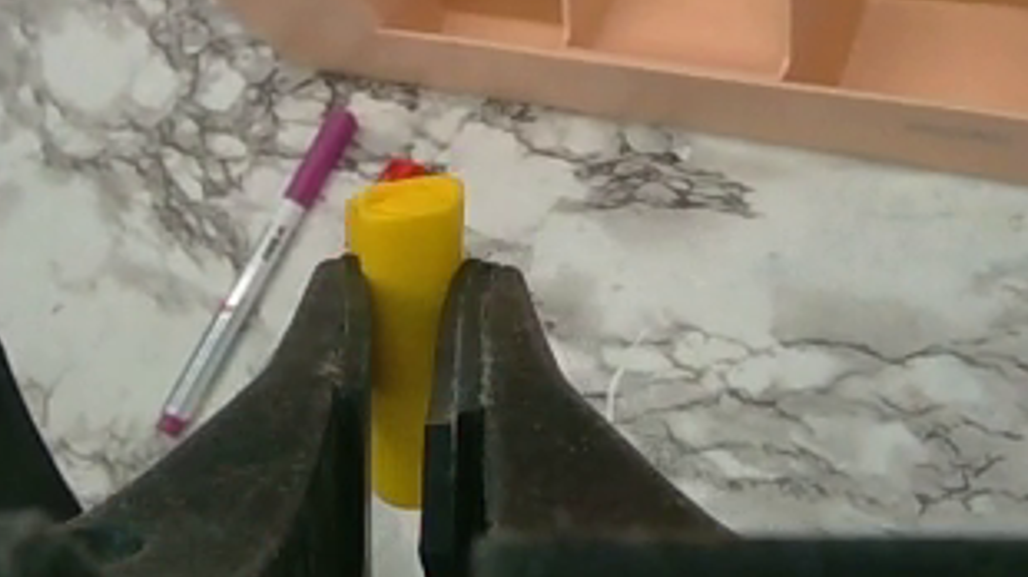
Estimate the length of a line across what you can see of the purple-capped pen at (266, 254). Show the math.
Physical span ~ 14.0 cm
Edges: (166, 434), (346, 113)
Apparent span = sqrt((346 - 166)**2 + (434 - 113)**2) = 368 px
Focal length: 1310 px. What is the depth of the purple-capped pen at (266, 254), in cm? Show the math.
Depth = focal length * physical span / apparent span = 1310 * 14.0 / 368 = 49.8 cm
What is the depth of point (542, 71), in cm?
45.7
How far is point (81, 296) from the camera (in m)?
0.553
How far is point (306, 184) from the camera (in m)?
0.513
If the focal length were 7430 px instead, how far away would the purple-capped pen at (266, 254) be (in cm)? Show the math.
Depth = focal length * physical span / apparent span = 7430 * 14.0 / 368 = 282.7 cm
